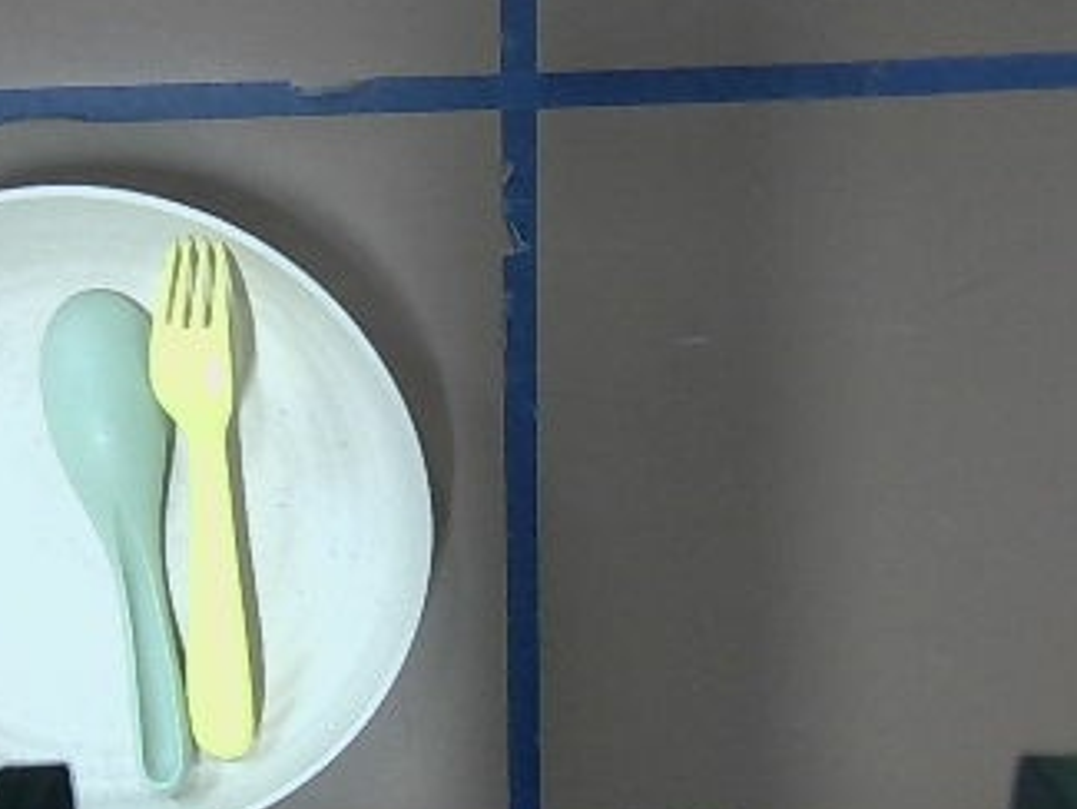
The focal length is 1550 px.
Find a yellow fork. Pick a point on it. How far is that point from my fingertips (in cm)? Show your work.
Where the fingertips would meet: at (539, 802), depth ≈ 15.9 cm
Yellow fork: at (190, 323), depth ≈ 43.2 cm
Ahead = object depth - fingertip depth = 43.2 - 15.9 = 27.3 cm
Right of the fingertips ≈ -7.8 cm
Down from the fingertips ≈ -6.7 cm
Distance = √(ahead² + right² + down²) = √(27.3² + (-7.8)² + (-6.7)²) = 29.2 cm
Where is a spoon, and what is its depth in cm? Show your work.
Pixel: (111, 429)
Edges: (83, 294), (175, 787)
Size in the image = √((175 - 83)² + (787 - 294)²) = 502 px
Real size ≈ 15.1 cm
Distance from the camera = focal length · real size / size in the image = 1550 · 15.1 / 502 = 46.6 cm
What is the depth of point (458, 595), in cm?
48.1
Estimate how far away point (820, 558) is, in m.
0.478
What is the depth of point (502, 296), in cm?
45.5
